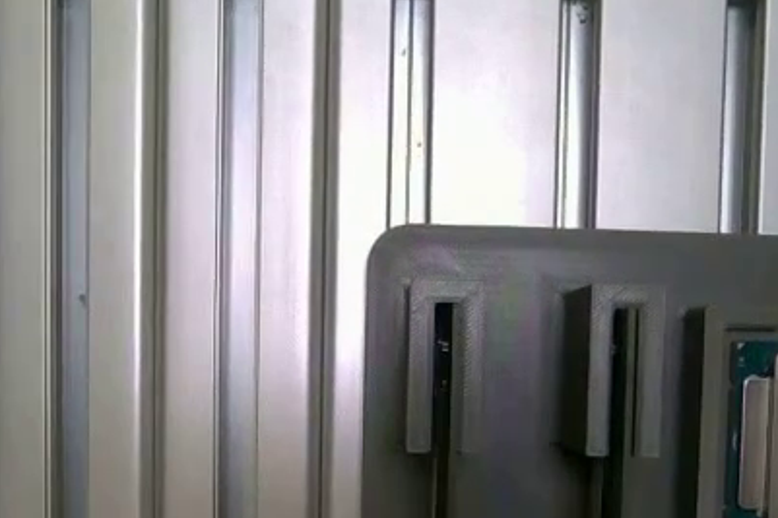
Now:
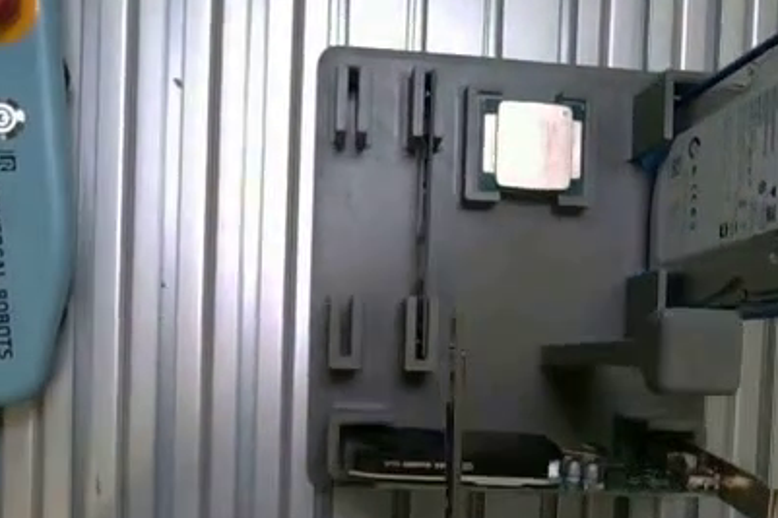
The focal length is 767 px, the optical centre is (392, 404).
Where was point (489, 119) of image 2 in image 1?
[753, 389]
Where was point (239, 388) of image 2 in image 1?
out of view
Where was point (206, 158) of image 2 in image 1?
[136, 468]
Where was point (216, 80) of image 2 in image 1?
[152, 305]
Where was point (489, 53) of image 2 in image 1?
[730, 213]
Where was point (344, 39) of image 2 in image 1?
[421, 205]
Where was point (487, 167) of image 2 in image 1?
[749, 497]
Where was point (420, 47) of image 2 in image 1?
[581, 209]
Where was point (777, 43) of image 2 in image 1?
out of view
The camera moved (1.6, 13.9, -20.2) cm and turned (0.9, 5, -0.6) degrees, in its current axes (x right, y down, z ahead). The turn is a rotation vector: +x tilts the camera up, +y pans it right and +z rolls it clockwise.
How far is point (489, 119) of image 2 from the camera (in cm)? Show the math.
Match in image 1: (753, 389)
Lens distortion: small
Corrected for the turn = (753, 389) rotated by (-0.9, -5, 0.6) degrees = (674, 405)
Shift in y = 405 - 119 = 286 px
Pixels from centre = 405 - 404 = 1 px
Depth = (focal length * move down - pixels from centre * move ahead) / shift = (767 * 13.9 - 1 * (-20.2)) / 286 = (10661.3 - (-20.2)) / 286 = 10681.5 / 286 = 37.3 cm
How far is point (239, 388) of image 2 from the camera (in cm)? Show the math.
Match in image 1: out of view, so can't triangulate
Depth by eye ~ 38.1 cm
